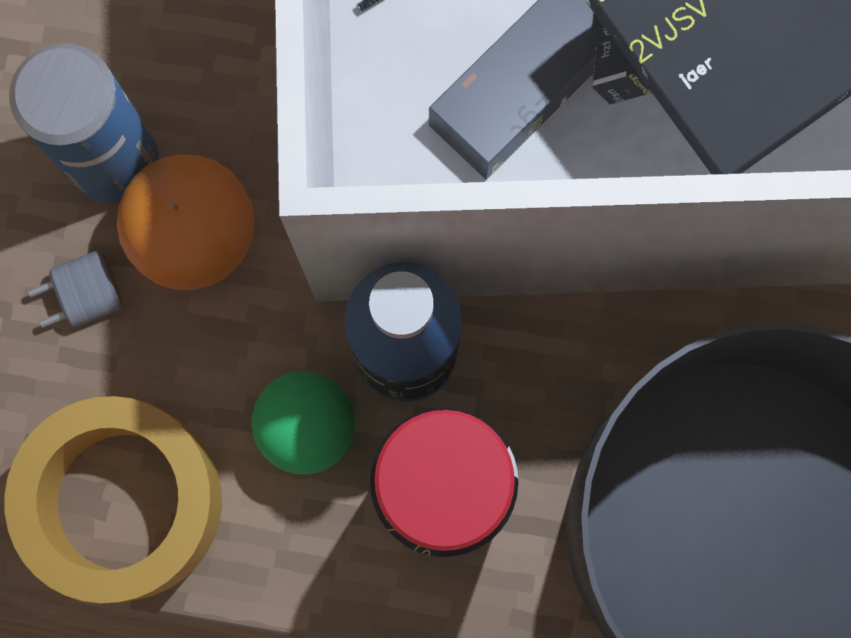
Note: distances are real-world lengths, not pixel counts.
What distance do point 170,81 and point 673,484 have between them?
0.375m

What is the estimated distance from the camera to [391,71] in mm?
894

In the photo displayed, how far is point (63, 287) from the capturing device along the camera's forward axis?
2.816 ft

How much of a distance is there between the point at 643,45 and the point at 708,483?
258 millimetres

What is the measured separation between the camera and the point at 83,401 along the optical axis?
81.9 cm

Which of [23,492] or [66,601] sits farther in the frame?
[66,601]

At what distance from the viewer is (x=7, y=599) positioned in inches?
63.48

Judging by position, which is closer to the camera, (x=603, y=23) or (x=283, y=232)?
(x=603, y=23)

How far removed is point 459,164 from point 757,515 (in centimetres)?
26.3

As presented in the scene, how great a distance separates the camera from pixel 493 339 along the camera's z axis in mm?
872

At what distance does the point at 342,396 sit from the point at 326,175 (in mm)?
120

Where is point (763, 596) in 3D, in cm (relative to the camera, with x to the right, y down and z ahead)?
(18.8, 15.5, 84.5)

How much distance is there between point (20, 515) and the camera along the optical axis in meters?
0.809

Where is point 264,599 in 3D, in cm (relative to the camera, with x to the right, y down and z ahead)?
(-9.0, 15.7, 84.9)

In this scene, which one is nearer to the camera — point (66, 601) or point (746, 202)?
point (746, 202)

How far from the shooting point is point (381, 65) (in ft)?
2.936

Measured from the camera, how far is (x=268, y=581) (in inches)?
33.50
